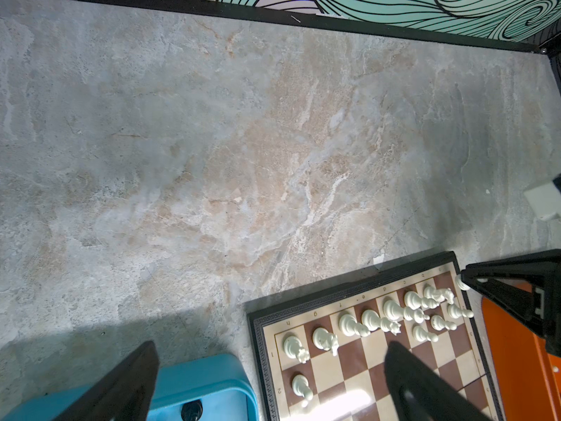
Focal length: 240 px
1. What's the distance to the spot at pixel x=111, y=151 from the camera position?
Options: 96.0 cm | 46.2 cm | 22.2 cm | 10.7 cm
22.2 cm
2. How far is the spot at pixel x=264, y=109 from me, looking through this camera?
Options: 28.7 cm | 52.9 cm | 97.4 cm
28.7 cm
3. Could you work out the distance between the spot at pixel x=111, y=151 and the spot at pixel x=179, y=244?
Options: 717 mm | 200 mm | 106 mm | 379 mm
106 mm
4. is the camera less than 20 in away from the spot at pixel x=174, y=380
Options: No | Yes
Yes
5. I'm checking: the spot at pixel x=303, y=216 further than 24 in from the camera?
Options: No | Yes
No
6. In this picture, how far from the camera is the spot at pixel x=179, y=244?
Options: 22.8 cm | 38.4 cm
22.8 cm
